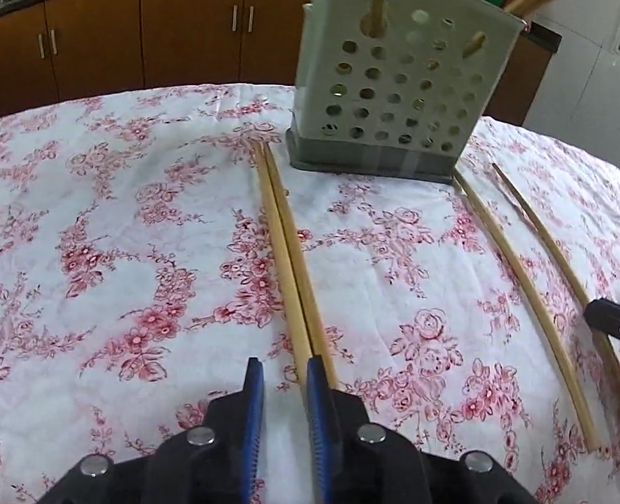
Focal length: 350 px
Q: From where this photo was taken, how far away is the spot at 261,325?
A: 5.8 inches
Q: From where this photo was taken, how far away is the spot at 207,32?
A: 42.7 inches
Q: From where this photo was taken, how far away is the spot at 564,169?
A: 15.0 inches
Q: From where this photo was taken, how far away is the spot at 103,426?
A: 4.1 inches
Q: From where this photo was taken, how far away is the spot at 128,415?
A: 4.3 inches
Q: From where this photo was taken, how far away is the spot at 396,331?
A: 6.2 inches
